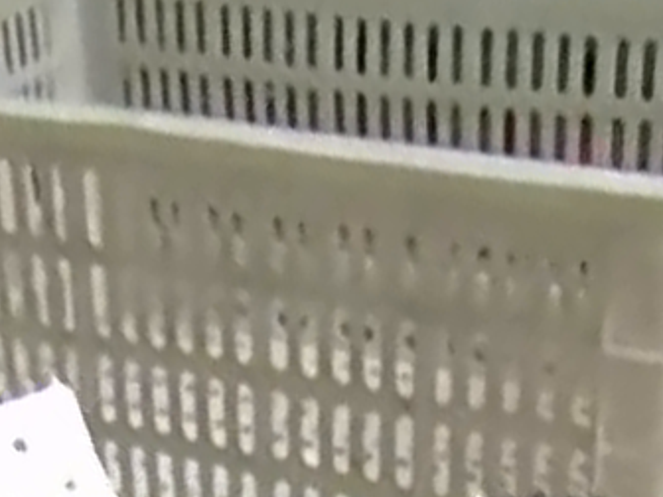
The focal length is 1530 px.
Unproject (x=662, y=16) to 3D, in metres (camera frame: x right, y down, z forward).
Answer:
(0.157, -0.110, 0.744)

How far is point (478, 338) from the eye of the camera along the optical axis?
1.901 ft

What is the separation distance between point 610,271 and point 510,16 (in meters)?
0.256

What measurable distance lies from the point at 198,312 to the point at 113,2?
0.282 m

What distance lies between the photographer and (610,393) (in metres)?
0.575

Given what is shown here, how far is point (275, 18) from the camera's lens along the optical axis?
0.824 m

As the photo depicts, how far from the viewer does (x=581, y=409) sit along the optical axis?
58.1cm

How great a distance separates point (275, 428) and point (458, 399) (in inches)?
3.36

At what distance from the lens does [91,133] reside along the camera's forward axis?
615mm

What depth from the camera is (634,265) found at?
1.793 feet

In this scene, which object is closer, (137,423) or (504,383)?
(504,383)

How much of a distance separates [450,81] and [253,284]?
23.0cm

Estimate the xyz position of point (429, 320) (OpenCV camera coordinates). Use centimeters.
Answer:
(3.7, 2.8, 58.5)

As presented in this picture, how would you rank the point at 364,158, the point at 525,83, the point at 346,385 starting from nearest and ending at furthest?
the point at 364,158 → the point at 346,385 → the point at 525,83

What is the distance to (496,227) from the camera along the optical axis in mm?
553

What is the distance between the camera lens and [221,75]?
85.1 cm

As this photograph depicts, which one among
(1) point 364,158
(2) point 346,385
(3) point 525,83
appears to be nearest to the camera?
(1) point 364,158

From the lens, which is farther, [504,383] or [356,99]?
[356,99]

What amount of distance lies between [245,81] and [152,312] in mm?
236

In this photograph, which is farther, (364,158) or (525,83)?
(525,83)

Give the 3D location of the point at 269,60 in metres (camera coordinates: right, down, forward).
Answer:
(-0.034, -0.102, 0.834)

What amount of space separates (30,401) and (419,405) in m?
0.185

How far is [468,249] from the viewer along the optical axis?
1.839 ft
